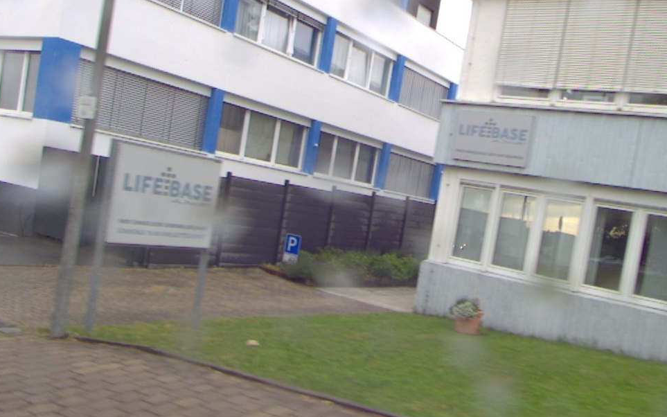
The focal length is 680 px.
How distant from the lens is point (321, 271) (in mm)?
14746

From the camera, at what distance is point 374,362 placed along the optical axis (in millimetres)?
7664

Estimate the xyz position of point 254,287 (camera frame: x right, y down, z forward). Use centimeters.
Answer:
(-149, 147, 1311)

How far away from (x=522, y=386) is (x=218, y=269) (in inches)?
334

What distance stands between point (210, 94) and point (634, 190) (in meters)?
11.6

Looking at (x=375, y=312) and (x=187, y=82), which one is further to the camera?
(x=187, y=82)

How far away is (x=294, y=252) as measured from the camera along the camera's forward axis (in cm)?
1516

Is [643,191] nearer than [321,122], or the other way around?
[643,191]

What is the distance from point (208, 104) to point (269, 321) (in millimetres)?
10480

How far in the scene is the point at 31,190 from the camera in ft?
51.0

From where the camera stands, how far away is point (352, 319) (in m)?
11.0

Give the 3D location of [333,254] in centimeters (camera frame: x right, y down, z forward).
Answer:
(2, 109, 1674)

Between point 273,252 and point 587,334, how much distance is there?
7.12m

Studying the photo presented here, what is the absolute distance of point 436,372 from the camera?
24.7 feet

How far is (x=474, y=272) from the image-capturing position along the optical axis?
41.9ft

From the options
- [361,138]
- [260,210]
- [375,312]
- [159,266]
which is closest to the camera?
[375,312]

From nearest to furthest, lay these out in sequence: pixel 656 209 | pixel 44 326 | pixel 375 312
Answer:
pixel 44 326 < pixel 656 209 < pixel 375 312

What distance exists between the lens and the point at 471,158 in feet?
42.3

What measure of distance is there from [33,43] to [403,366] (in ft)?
41.1

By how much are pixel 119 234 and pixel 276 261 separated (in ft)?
28.3

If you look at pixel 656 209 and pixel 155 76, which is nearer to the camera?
pixel 656 209

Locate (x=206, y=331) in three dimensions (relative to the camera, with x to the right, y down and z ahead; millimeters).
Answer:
(-1519, 1428, 8263)

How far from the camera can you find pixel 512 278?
490 inches
